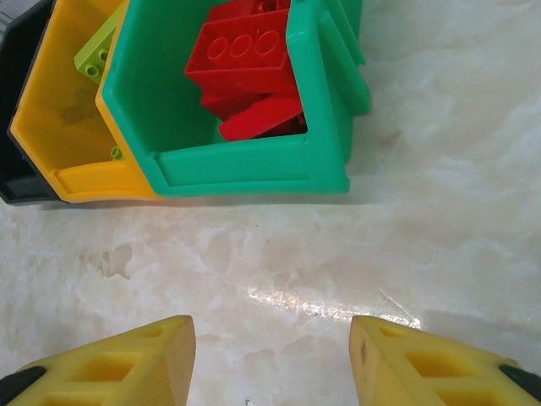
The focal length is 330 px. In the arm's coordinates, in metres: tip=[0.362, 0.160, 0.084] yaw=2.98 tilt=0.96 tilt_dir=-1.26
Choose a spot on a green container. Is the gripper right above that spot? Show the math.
Green container: at (183, 154)
Where the gripper would land: (360, 332)
Offset right in the picture ≈ -0.071 m
Offset up in the picture ≈ 0.090 m
Picture right, in the arm's axes = (cos(yaw), sin(yaw)) = (cos(2.98), sin(2.98)) = (-0.987, 0.161)
Picture up, in the arm's axes = (-sin(yaw), cos(yaw)) = (-0.161, -0.987)
Move = offset right × picture right + offset up × picture up = -0.071 × (-0.987, 0.161) + 0.090 × (-0.161, -0.987) = (0.056, -0.100) m
Goal = tip + move = (0.362, 0.160) + (0.056, -0.100) = (0.418, 0.060) m
Length of the move = √(0.056² + (-0.100)²) = 0.115 m
Lined up (within 0.02 m)? 0.115 ≥ 0.02, so no
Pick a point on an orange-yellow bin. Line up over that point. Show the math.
Orange-yellow bin: at (59, 127)
Where the gripper would land: (360, 332)
Offset right in the picture ≈ -0.206 m
Offset up in the picture ≈ 0.153 m
Picture right, in the arm's axes = (cos(yaw), sin(yaw)) = (cos(2.98), sin(2.98)) = (-0.987, 0.161)
Picture up, in the arm's axes = (-sin(yaw), cos(yaw)) = (-0.161, -0.987)
Move = offset right × picture right + offset up × picture up = -0.206 × (-0.987, 0.161) + 0.153 × (-0.161, -0.987) = (0.179, -0.184) m
Goal = tip + move = (0.362, 0.160) + (0.179, -0.184) = (0.541, -0.024) m
Length of the move = √(0.179² + (-0.184)²) = 0.257 m
Lined up before moving (within 0.02 m)? 0.257 ≥ 0.02, so no
